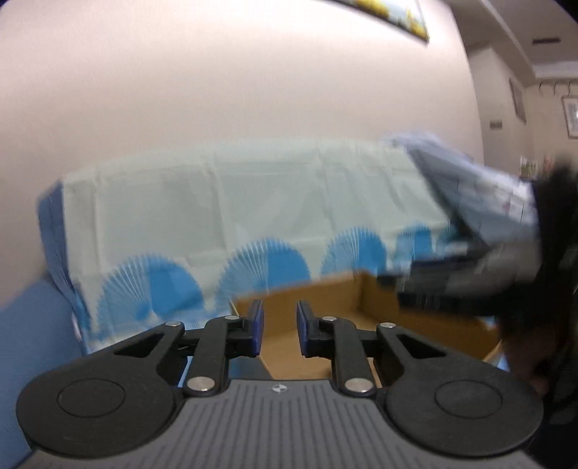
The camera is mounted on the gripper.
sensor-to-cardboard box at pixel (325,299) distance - 521 millimetres
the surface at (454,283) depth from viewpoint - 144 millimetres
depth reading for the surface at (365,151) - 857 millimetres
